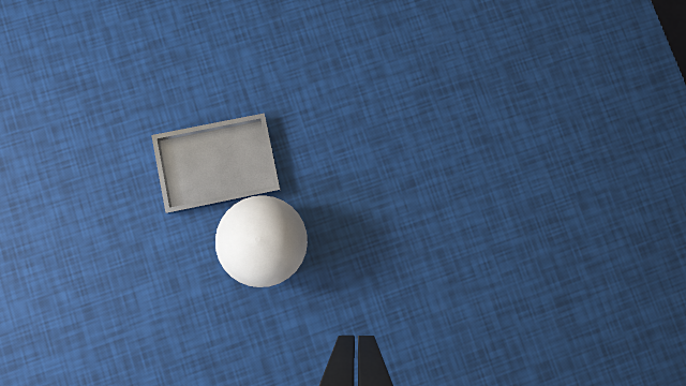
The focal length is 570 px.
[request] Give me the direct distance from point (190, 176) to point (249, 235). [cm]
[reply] 9.6 cm.
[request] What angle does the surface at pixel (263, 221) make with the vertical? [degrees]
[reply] 67 deg.
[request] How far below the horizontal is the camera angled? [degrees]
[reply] 82 deg.
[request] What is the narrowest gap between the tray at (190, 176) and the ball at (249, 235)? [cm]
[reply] 1.0 cm.
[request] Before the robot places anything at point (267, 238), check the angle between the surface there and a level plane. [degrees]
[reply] 11 deg.
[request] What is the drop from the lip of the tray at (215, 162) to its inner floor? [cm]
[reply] 0.8 cm.
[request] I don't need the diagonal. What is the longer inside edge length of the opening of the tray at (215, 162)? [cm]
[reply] 8.2 cm.
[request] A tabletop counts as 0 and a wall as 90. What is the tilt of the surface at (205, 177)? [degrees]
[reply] 0 deg.
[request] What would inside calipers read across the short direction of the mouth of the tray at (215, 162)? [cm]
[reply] 5.5 cm.
